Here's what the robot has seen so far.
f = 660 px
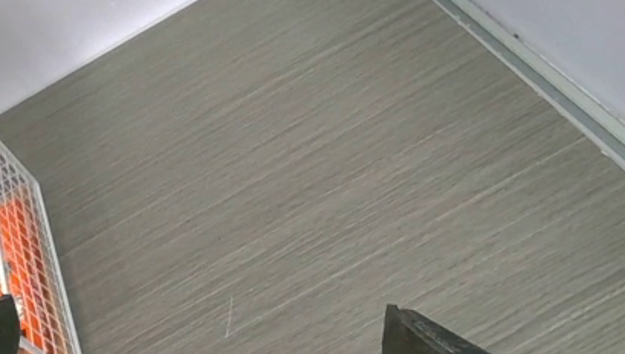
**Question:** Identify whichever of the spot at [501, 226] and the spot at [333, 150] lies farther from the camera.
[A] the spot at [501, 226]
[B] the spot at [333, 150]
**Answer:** [B]

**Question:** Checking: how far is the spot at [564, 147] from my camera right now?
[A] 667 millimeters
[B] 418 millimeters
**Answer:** [B]

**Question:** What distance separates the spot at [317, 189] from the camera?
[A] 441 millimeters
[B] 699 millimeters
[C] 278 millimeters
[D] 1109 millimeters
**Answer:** [A]

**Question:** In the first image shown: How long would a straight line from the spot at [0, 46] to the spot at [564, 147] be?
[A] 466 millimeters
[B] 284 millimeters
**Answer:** [A]

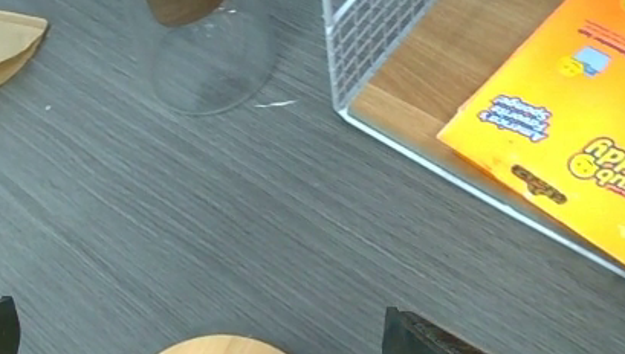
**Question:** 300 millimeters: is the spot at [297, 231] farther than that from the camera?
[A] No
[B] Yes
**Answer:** [B]

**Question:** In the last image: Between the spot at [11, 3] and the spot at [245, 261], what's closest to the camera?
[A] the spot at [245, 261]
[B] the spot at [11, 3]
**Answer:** [A]

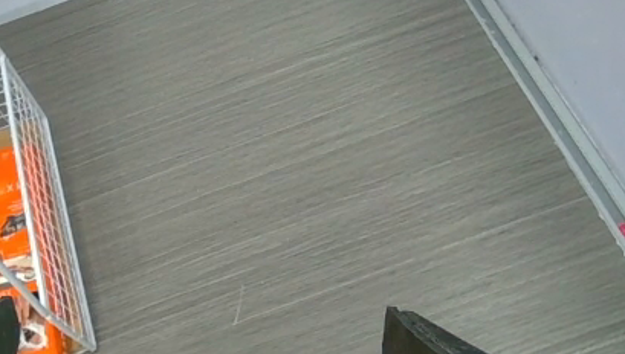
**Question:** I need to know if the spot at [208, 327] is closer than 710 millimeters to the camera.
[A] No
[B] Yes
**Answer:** [B]

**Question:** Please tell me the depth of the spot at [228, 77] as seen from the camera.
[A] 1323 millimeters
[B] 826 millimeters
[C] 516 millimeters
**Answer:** [C]

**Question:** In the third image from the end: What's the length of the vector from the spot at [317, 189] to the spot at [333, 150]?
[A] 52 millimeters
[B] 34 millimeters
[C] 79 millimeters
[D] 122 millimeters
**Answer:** [B]

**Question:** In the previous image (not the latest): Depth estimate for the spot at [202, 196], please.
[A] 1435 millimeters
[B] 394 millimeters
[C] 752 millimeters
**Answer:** [B]

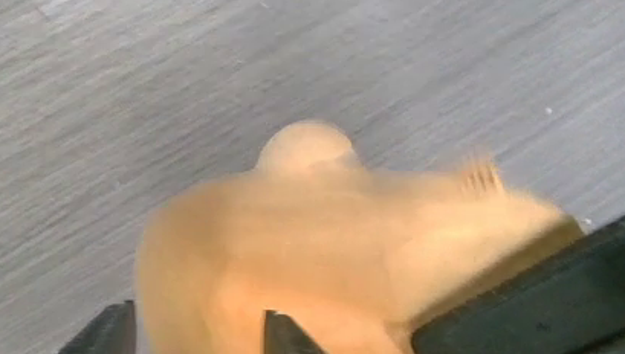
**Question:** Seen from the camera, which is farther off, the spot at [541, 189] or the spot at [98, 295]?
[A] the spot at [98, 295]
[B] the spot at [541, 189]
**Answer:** [B]

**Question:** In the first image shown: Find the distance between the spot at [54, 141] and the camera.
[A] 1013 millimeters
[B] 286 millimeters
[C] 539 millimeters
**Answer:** [C]

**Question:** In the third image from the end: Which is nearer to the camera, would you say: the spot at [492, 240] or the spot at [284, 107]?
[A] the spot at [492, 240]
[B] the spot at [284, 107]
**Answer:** [A]

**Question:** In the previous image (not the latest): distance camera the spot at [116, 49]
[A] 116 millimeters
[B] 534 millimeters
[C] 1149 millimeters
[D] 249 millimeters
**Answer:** [B]

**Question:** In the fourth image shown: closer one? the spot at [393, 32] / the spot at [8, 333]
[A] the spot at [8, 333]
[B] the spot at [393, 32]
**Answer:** [A]

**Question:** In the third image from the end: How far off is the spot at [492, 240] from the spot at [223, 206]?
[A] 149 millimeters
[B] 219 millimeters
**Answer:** [A]

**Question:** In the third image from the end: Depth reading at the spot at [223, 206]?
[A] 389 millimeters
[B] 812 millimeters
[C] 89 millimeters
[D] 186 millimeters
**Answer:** [A]

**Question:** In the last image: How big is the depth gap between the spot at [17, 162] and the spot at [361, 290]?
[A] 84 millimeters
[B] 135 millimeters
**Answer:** [A]

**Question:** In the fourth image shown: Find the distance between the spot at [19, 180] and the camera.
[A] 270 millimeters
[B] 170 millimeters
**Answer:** [A]

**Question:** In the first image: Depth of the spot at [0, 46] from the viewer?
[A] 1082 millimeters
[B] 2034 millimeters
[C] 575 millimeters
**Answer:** [C]

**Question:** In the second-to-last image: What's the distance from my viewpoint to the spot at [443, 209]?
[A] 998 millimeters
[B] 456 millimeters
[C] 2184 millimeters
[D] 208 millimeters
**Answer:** [B]

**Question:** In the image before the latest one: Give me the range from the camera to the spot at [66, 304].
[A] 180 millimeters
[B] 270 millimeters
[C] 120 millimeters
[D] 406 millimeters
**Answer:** [D]

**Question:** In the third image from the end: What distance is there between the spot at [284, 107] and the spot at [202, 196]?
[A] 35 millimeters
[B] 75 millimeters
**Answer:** [B]

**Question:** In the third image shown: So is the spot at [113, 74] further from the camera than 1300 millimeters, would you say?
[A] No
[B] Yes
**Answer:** [A]

